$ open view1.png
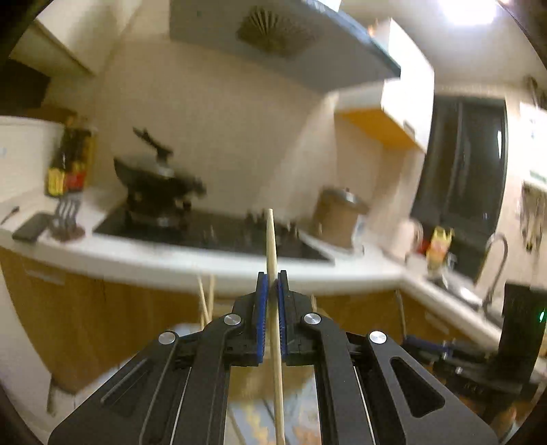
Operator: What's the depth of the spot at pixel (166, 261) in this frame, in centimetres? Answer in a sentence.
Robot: It's 38.4 cm away.
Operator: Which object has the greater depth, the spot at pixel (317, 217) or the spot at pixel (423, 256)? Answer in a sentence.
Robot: I think the spot at pixel (423, 256).
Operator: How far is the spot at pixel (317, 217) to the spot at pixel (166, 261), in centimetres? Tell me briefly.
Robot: 71.6 cm or so.
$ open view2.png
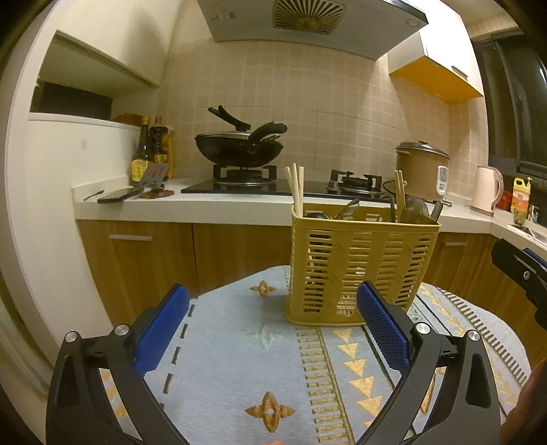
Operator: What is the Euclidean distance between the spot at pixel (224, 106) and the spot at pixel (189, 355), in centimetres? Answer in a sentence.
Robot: That's roughly 101.0 cm.
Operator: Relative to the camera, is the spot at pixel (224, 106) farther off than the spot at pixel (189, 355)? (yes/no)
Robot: Yes.
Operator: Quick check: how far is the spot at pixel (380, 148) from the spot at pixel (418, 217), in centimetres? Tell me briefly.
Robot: Around 95.2 cm.
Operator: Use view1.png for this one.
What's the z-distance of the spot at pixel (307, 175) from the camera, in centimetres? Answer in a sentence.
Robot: It's 111.9 cm away.
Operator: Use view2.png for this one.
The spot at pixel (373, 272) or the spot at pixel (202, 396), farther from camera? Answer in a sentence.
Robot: The spot at pixel (373, 272) is the farther one.
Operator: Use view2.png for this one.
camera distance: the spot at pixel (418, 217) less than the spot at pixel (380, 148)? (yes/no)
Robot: Yes.
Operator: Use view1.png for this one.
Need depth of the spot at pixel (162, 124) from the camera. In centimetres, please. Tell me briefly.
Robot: Roughly 74.4 cm.
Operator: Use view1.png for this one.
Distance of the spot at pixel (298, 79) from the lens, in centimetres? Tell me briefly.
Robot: Roughly 90.5 cm from the viewpoint.
